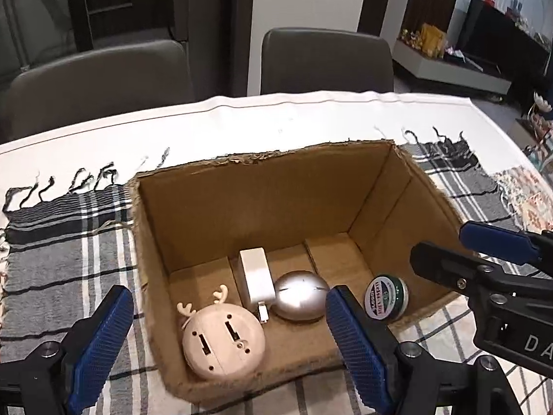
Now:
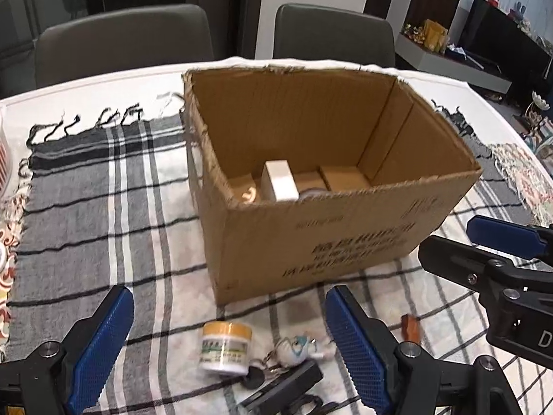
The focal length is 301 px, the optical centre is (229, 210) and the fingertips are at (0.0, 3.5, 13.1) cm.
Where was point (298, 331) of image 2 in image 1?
out of view
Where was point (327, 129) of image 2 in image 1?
[311, 206]
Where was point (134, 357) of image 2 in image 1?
out of view
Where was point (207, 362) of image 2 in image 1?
out of view
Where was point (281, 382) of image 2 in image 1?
out of view
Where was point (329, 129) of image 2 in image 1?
[314, 206]
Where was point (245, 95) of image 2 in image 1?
[208, 189]
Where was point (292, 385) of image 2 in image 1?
out of view
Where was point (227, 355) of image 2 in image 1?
out of view
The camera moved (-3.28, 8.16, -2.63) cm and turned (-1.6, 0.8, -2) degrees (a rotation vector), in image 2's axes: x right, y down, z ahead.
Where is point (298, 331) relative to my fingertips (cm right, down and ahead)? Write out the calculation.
Match in image 1: out of view, so can't triangulate
Estimated depth ≈ 25.6 cm
Right of the camera ≈ 6.3 cm
Down from the camera ≈ 11.1 cm
From the fingertips = (right, down, depth) − fingertips = (6.3, 11.1, 25.6) − (0.0, 3.5, 13.1) = (6.3, 7.6, 12.5) cm
Between the fingers? no
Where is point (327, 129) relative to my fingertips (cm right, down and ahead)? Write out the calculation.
Match in image 1: (311, 206)
Lens distortion: too large to triangulate
Estimated depth ≈ 31.3 cm
Right of the camera ≈ 10.9 cm
Down from the camera ≈ -9.0 cm
From the fingertips = (right, down, depth) − fingertips = (10.9, -9.0, 31.3) − (0.0, 3.5, 13.1) = (10.9, -12.5, 18.2) cm
Between the fingers? no
